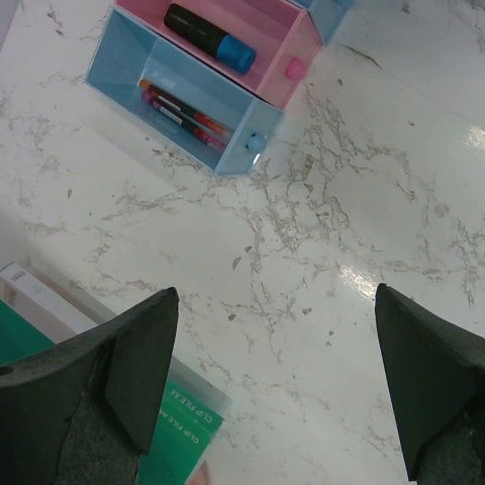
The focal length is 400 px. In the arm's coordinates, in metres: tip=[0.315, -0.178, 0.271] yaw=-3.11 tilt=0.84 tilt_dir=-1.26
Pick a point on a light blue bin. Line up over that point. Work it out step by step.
Light blue bin: pixel (130, 53)
Where the gripper would land: (355, 241)
Gap right in the image ~ -0.221 m
Gap up in the image ~ 0.191 m
Image right, in the arm's axes = (cos(yaw), sin(yaw)) = (cos(-3.11), sin(-3.11)) = (-1.000, -0.032)
Image up, in the arm's axes = (-sin(yaw), cos(yaw)) = (0.032, -1.000)
Move = gap right * image right + gap up * image up = -0.221 * (-1.000, -0.032) + 0.191 * (0.032, -1.000) = (0.227, -0.184) m
Goal = tip + move = (0.315, -0.178) + (0.227, -0.184) = (0.542, -0.362) m
Distance to move = sqrt(0.227**2 + (-0.184)**2) = 0.292 m
Lined up already (within 0.02 m)? 0.292 >= 0.02, so no
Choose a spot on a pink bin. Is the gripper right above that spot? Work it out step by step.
Pink bin: pixel (275, 27)
Where the gripper would land: (355, 241)
Gap right in the image ~ -0.078 m
Gap up in the image ~ 0.210 m
Image right, in the arm's axes = (cos(yaw), sin(yaw)) = (cos(-3.11), sin(-3.11)) = (-1.000, -0.032)
Image up, in the arm's axes = (-sin(yaw), cos(yaw)) = (0.032, -1.000)
Move = gap right * image right + gap up * image up = -0.078 * (-1.000, -0.032) + 0.210 * (0.032, -1.000) = (0.085, -0.208) m
Goal = tip + move = (0.315, -0.178) + (0.085, -0.208) = (0.400, -0.386) m
Distance to move = sqrt(0.085**2 + (-0.208)**2) = 0.225 m
Lined up (within 0.02 m)? 0.225 >= 0.02, so no
